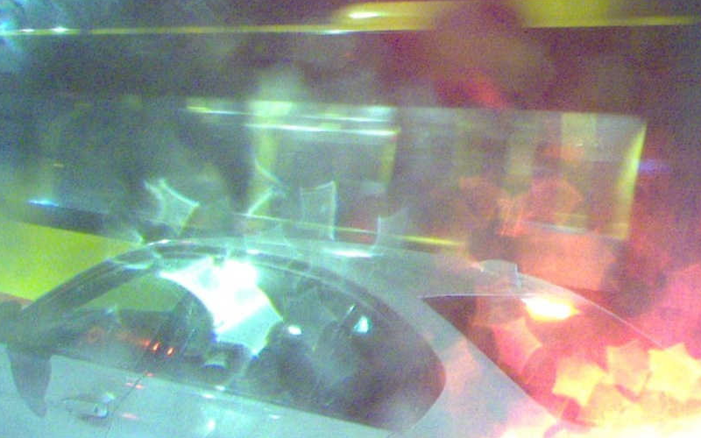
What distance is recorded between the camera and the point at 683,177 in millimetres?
4342

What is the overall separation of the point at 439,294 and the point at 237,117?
7371mm

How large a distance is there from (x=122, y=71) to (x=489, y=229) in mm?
3418

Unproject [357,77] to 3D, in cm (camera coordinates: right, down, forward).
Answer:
(7, -91, 594)

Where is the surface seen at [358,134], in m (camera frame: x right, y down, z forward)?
(0.10, -0.73, 8.02)

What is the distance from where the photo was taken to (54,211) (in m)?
8.10

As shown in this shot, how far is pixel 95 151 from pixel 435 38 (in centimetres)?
767

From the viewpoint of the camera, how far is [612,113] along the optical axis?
15.4 ft

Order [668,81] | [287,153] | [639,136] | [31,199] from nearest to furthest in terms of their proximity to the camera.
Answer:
1. [668,81]
2. [639,136]
3. [287,153]
4. [31,199]

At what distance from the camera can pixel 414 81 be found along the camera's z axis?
5585 millimetres

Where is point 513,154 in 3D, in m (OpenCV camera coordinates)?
(1.48, -0.57, 7.79)

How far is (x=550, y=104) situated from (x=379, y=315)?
109 inches

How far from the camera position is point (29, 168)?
894 centimetres

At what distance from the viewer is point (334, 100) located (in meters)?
6.12

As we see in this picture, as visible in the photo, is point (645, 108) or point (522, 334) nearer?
point (522, 334)

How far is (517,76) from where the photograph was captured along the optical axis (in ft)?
16.8

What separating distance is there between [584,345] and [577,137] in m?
4.56

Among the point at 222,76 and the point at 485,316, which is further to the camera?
the point at 222,76

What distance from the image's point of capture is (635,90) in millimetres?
4614

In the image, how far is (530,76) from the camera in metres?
5.19

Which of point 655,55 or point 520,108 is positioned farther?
point 520,108

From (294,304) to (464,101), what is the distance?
116 inches

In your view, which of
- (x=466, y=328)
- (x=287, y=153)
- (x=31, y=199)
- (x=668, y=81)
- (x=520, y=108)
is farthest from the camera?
(x=31, y=199)
